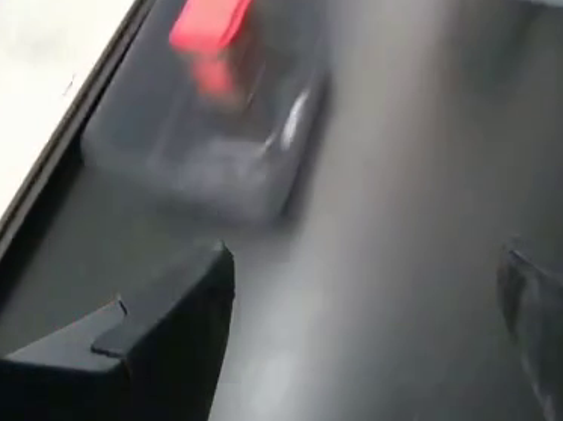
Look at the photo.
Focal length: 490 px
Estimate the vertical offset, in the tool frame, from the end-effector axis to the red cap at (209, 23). 3.8 cm up
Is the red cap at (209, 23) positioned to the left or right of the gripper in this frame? Left
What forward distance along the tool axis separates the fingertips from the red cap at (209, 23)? 29.1 cm
